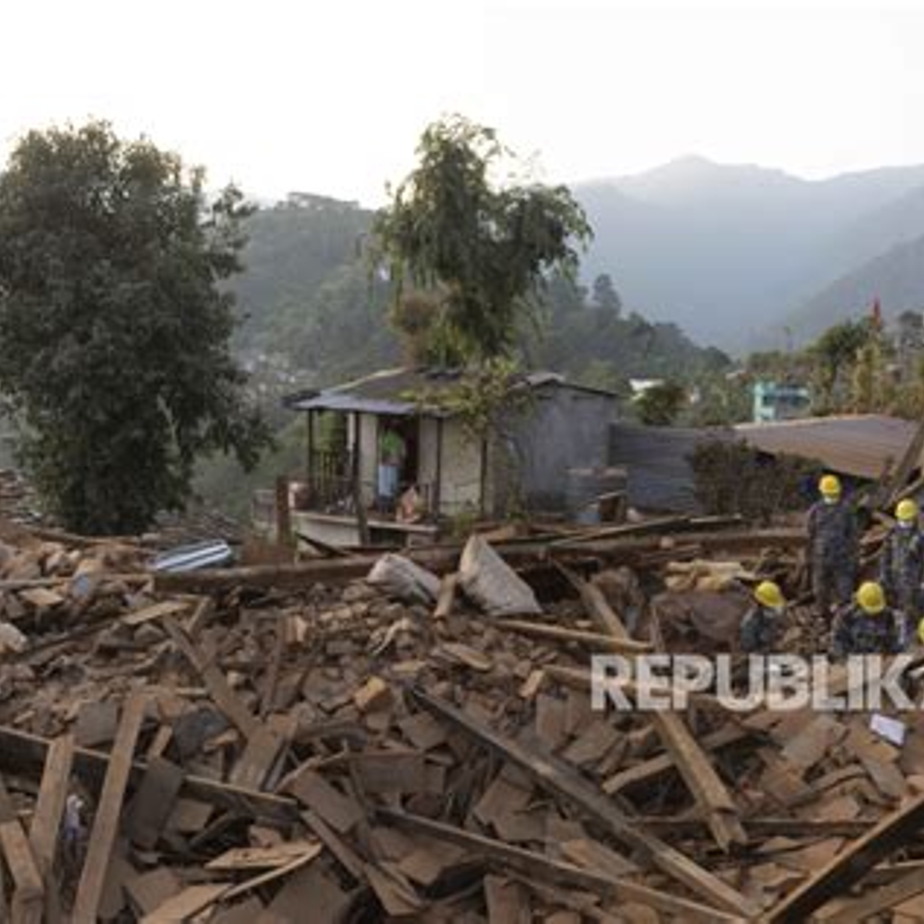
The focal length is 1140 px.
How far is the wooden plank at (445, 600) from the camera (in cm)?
774.2
